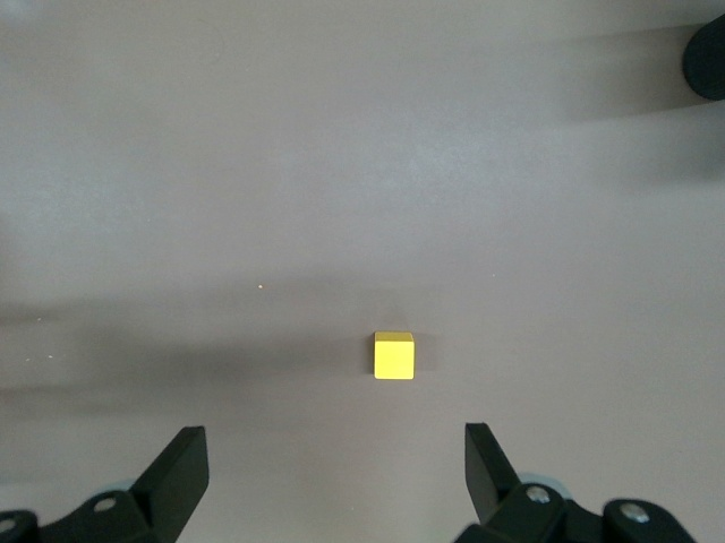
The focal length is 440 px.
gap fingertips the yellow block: 37.9cm
